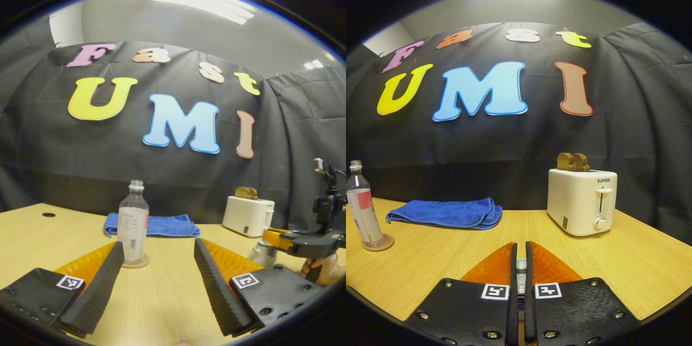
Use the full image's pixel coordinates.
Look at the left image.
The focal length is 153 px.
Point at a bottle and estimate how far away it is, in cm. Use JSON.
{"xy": [132, 230], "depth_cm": 29.3}
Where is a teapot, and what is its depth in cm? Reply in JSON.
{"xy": [261, 251], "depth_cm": 25.0}
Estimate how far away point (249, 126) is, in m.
0.751
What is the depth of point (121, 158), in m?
0.652
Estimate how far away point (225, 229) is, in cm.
62.3
